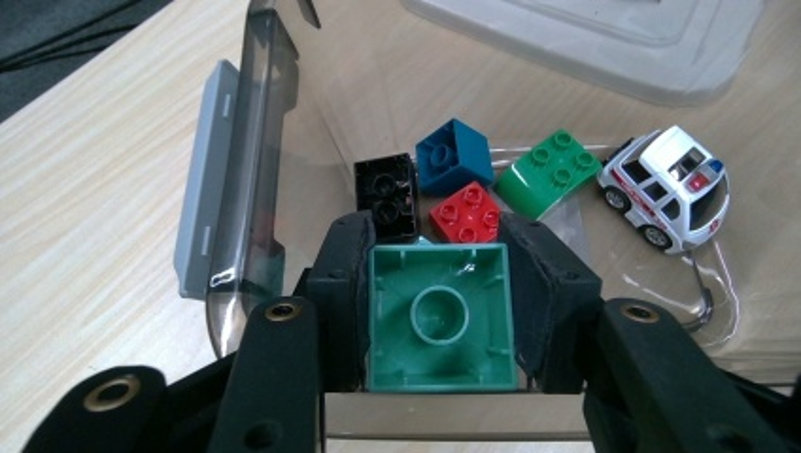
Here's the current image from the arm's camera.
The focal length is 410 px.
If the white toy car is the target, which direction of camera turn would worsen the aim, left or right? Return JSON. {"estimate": "left"}
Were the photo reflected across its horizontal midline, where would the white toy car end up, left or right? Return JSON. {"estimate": "right"}
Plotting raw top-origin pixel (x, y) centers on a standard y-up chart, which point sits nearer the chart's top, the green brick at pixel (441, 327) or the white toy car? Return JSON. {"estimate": "the green brick"}
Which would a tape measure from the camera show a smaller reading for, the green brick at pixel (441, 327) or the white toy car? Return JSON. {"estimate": "the green brick"}
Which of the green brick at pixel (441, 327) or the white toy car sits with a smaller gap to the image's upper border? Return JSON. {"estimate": "the white toy car"}
